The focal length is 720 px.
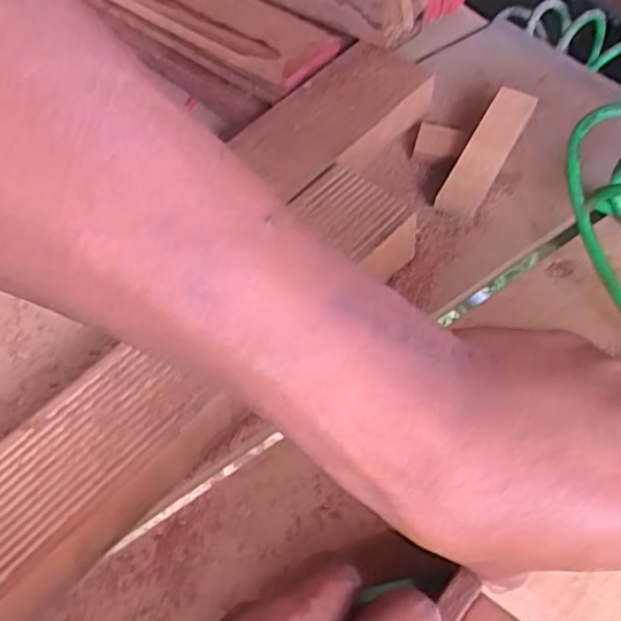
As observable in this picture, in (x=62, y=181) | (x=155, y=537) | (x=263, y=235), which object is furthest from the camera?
(x=155, y=537)

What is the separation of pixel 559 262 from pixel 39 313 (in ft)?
1.106

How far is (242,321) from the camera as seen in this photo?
17.1cm

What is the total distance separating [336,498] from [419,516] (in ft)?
0.661

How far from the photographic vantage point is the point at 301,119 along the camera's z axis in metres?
0.500

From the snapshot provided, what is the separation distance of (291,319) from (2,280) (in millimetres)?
69

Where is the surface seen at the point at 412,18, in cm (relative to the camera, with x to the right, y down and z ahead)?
(7.5, -21.5, 53.4)

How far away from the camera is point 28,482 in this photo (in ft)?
1.167

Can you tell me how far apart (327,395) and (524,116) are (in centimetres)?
37.6

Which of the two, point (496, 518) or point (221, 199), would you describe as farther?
point (496, 518)

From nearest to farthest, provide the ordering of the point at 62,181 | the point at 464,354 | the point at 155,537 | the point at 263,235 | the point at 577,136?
the point at 62,181
the point at 263,235
the point at 464,354
the point at 155,537
the point at 577,136

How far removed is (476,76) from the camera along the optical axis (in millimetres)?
576

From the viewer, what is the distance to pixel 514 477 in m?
0.194

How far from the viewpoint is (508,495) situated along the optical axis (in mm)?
194

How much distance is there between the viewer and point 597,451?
200 millimetres

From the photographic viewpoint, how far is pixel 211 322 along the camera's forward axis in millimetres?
169

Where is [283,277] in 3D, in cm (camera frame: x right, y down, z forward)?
(-0.7, -0.8, 17.8)

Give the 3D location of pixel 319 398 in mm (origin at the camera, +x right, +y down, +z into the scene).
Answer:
(2, 22, 180)

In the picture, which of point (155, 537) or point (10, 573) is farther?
point (155, 537)

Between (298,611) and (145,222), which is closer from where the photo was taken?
(145,222)

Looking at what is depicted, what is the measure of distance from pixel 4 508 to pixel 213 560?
0.108 metres

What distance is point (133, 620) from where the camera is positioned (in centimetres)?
36.5

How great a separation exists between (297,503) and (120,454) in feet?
0.326
